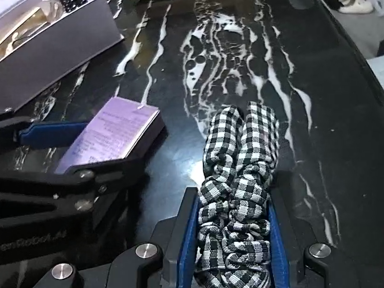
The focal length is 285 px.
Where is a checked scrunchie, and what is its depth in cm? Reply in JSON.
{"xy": [239, 189], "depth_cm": 10.6}
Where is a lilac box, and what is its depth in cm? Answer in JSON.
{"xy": [54, 64], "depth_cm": 25.0}
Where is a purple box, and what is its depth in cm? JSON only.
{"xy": [114, 133], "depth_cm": 17.7}
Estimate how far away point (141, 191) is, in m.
0.166
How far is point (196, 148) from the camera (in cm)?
18.2
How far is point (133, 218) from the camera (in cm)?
15.4
